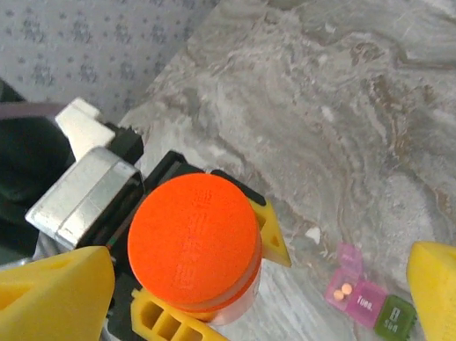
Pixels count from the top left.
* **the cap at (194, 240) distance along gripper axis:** 3 centimetres
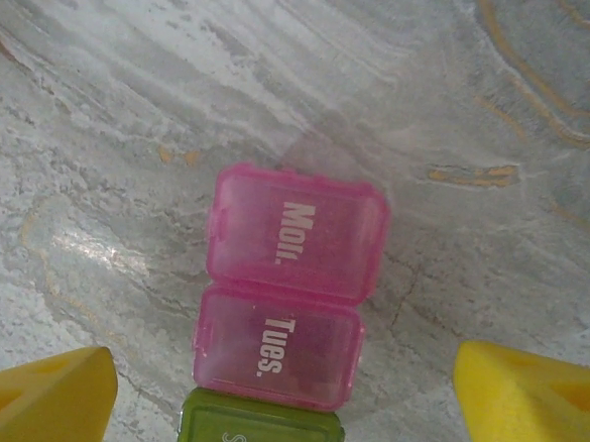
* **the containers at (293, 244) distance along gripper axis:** 1 centimetre
